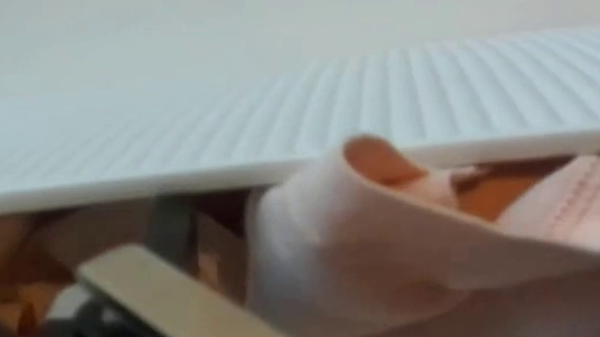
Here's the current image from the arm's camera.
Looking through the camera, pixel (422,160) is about 142 millimeters away.
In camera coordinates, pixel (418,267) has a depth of 132 millimeters.
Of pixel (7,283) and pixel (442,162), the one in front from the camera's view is pixel (442,162).
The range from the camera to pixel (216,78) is 305 millimeters.
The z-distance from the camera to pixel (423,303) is 139 millimeters.
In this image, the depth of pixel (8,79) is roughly 311 millimeters.
